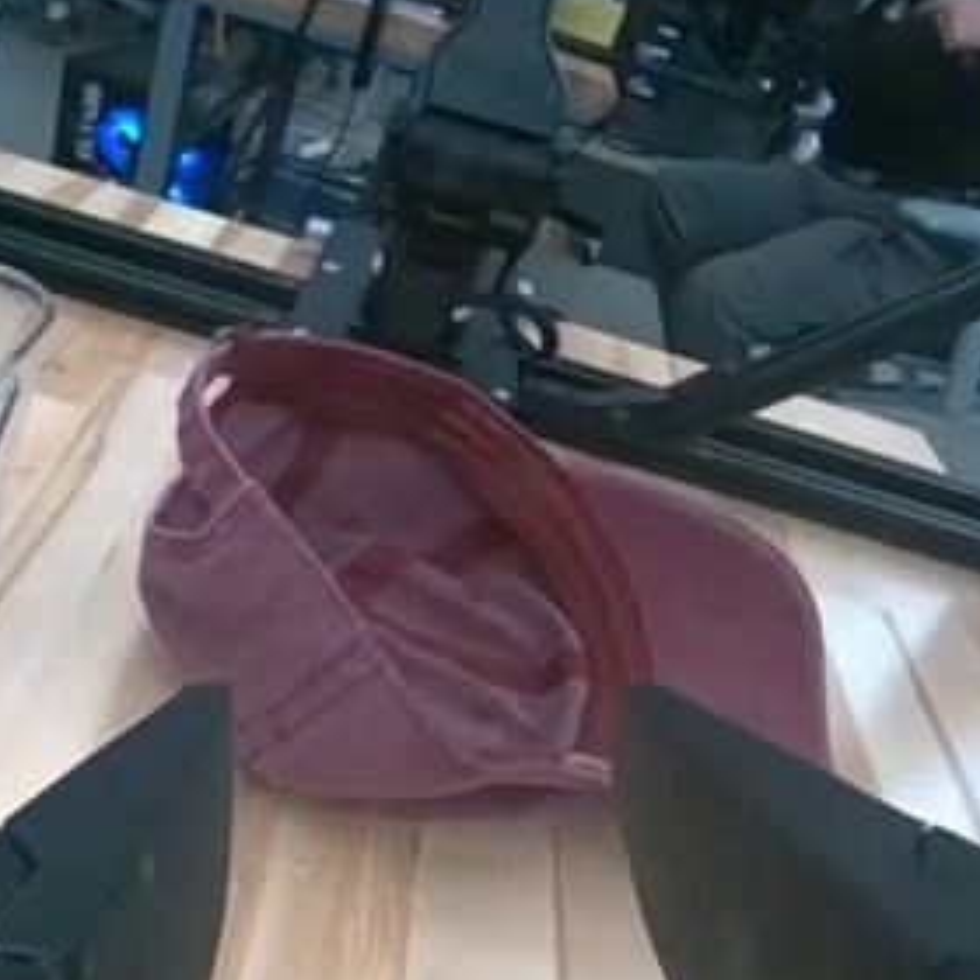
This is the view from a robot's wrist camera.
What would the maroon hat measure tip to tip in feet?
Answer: 0.8 feet.
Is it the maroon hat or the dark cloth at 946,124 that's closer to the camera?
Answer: The maroon hat.
